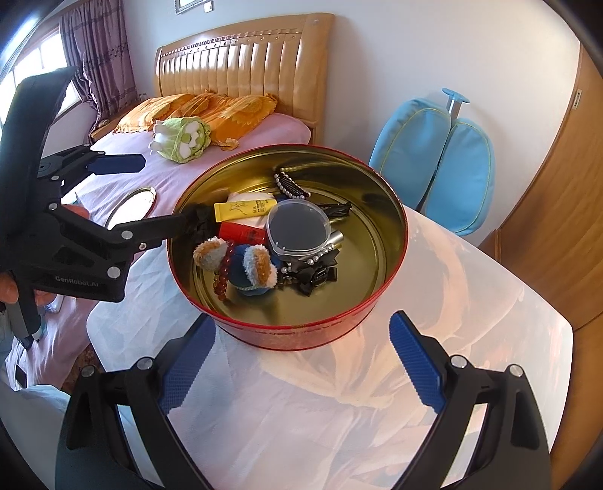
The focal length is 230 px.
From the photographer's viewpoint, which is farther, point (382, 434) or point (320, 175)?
point (320, 175)

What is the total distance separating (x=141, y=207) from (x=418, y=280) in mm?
861

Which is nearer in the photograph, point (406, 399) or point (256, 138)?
point (406, 399)

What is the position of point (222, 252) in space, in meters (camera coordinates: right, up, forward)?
(-0.079, -0.001, 0.213)

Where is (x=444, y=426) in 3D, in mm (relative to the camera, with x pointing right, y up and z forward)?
(41, -51, 43)

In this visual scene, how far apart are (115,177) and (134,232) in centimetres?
117.6

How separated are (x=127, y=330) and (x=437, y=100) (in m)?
1.163

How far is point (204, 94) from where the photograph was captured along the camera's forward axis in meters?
1.104

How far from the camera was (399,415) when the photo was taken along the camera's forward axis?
0.185 meters

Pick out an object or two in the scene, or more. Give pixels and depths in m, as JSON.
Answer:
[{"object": "wooden slatted headboard", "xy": [241, 64], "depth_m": 0.948}]

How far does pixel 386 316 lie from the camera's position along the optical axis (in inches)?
9.98

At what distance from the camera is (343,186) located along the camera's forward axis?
33.8 centimetres

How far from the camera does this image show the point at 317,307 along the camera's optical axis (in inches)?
10.29

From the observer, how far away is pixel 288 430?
0.588 feet

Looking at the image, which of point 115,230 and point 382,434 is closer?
point 115,230

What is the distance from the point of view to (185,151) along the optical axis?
2.591 feet

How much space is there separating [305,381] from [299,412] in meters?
0.035

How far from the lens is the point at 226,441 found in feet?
0.545
